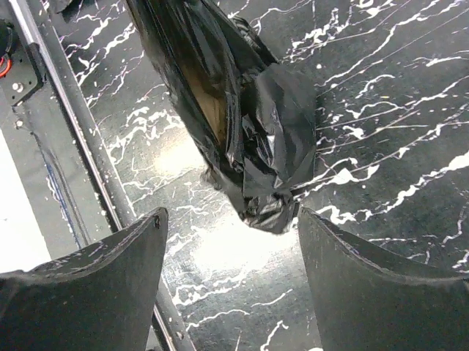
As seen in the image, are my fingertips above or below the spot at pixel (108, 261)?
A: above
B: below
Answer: A
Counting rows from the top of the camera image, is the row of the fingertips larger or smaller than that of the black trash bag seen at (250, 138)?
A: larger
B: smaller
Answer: A
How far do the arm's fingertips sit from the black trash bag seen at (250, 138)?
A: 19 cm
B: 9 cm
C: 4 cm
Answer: B
